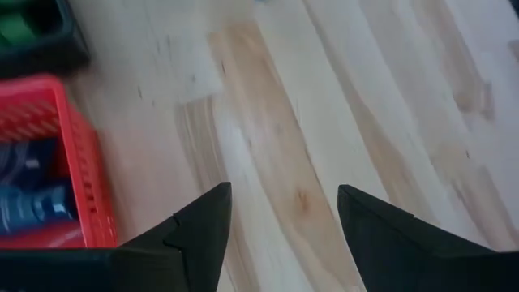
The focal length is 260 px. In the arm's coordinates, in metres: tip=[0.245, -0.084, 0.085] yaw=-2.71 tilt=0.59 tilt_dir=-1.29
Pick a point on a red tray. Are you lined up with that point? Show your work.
Red tray: pixel (49, 175)
Where the gripper would land: (263, 202)
Offset right in the picture ≈ -0.142 m
Offset up in the picture ≈ 0.017 m
Picture right, in the arm's axes = (cos(yaw), sin(yaw)) = (cos(-2.71), sin(-2.71)) = (-0.908, -0.418)
Picture up, in the arm's axes = (-sin(yaw), cos(yaw)) = (0.418, -0.908)
Move = offset right × picture right + offset up × picture up = -0.142 × (-0.908, -0.418) + 0.017 × (0.418, -0.908) = (0.136, 0.044) m
New position = tip + move = (0.245, -0.084) + (0.136, 0.044) = (0.381, -0.040) m
Distance to move = √(0.136² + 0.044²) = 0.143 m
Lined up (within 0.02 m)? 0.143 ≥ 0.02, so no
